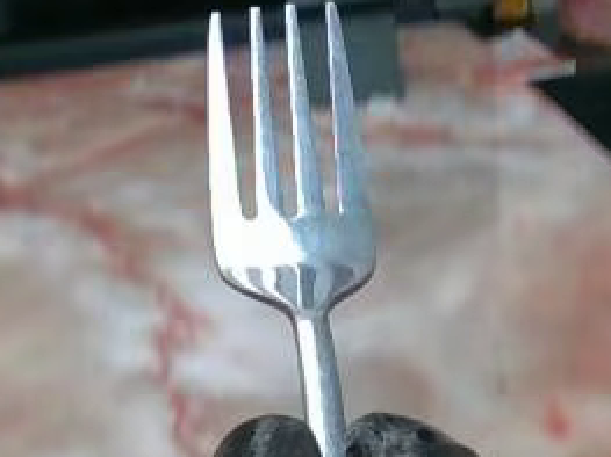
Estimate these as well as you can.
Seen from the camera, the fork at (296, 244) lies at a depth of 14 centimetres.
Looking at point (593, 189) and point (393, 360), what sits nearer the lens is point (393, 360).
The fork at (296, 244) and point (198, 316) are 21 centimetres apart.
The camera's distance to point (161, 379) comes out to 30 centimetres.
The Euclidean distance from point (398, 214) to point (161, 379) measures 15 centimetres.
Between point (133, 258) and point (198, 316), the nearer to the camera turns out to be point (198, 316).
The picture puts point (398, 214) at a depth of 41 centimetres.
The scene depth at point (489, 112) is 53 centimetres.
